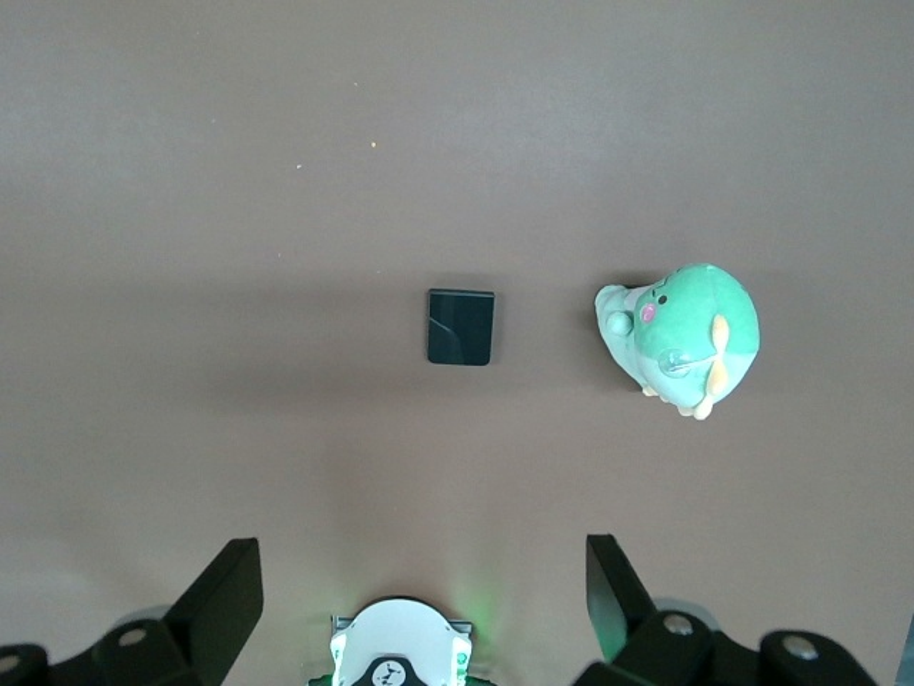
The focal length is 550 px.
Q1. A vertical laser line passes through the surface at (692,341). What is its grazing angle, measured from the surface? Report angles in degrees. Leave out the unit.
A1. 64

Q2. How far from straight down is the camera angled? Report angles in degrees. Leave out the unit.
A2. 15

